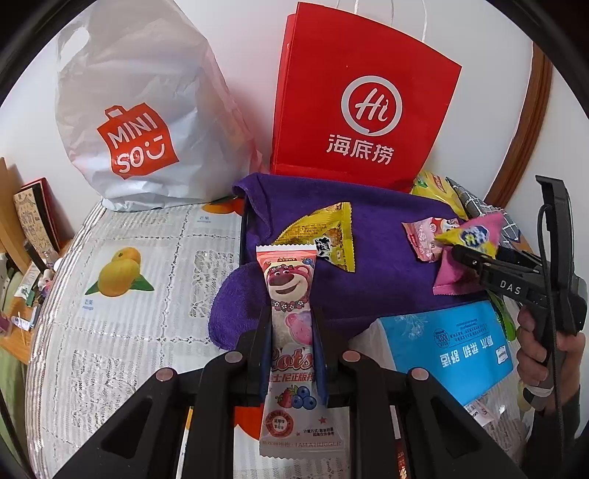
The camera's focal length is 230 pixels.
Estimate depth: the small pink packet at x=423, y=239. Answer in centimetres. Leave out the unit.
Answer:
26.2
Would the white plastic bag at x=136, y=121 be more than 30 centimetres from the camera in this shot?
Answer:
No
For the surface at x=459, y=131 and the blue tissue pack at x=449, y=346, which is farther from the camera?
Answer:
surface at x=459, y=131
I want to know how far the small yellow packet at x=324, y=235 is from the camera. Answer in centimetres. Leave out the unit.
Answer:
20.9
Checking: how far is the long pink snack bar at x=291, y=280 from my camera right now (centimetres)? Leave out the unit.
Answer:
11.8
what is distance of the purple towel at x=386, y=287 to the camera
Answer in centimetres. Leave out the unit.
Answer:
22.8
